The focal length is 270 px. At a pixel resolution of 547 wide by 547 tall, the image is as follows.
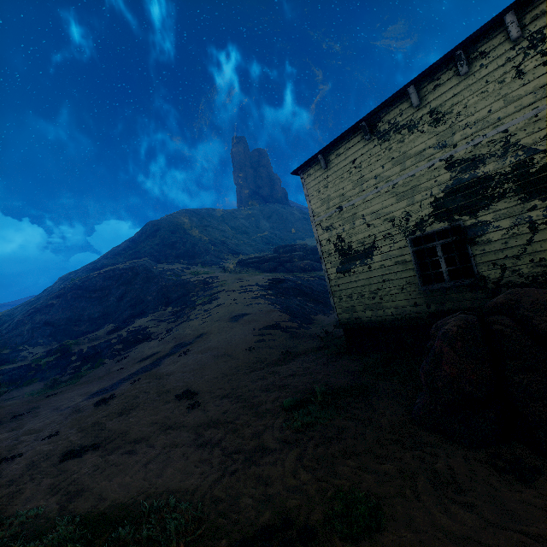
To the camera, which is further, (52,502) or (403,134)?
(403,134)

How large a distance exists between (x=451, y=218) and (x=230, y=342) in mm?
10983

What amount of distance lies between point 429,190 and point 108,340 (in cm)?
2338

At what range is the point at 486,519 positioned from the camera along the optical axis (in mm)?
2723

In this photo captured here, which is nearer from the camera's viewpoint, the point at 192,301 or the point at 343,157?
the point at 343,157

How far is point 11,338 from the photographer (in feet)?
87.7

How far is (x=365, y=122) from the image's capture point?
8.19 metres

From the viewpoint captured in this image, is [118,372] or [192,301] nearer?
[118,372]

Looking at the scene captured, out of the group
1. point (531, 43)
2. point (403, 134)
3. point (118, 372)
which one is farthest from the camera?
point (118, 372)

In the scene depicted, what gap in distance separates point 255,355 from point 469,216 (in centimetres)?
939

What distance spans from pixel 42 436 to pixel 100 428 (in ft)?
6.99

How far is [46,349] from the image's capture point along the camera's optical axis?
910 inches

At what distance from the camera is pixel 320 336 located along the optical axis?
1416cm

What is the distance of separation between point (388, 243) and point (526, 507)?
6464 millimetres

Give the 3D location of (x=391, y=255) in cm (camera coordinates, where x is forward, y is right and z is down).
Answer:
(821, 355, -55)

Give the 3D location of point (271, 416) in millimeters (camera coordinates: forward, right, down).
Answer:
(6172, -48, 3231)

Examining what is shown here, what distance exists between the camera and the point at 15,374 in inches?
802

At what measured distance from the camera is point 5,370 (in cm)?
2098

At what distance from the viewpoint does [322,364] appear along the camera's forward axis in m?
9.23

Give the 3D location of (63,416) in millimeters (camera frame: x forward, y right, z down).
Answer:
(9773, -7498, 5116)

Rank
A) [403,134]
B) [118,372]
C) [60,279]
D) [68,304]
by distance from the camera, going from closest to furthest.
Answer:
[403,134] → [118,372] → [68,304] → [60,279]

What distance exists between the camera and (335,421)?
528cm

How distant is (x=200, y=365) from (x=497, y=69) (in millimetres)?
13049
